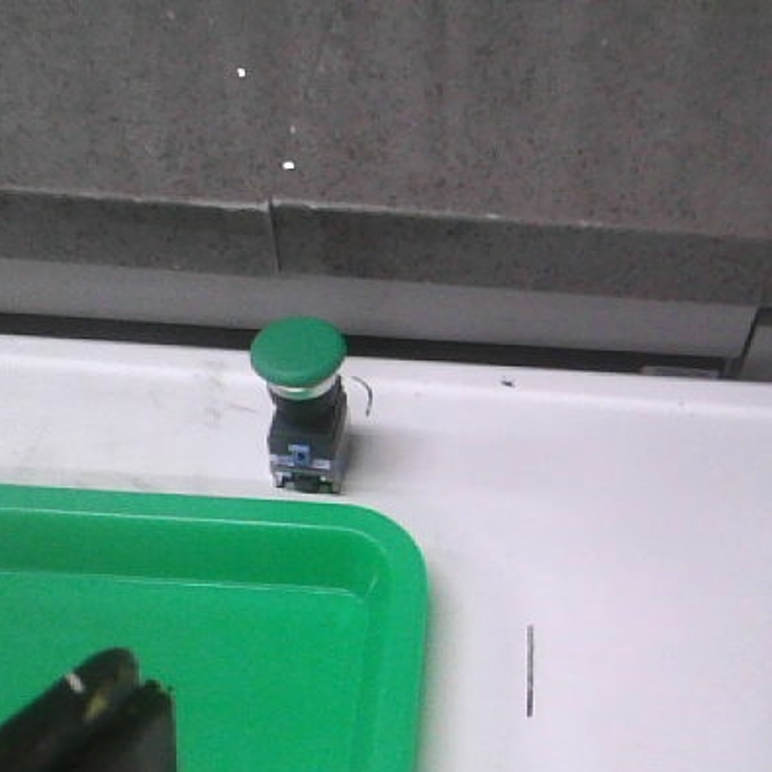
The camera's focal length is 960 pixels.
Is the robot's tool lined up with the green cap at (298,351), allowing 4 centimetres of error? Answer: no
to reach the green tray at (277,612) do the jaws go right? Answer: no
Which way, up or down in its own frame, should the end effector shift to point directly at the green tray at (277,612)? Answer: down
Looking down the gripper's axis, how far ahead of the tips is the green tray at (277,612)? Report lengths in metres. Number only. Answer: 0.243
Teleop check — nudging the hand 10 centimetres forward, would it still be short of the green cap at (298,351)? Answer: yes
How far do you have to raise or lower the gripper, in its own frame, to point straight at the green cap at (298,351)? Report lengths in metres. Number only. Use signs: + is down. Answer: 0.028
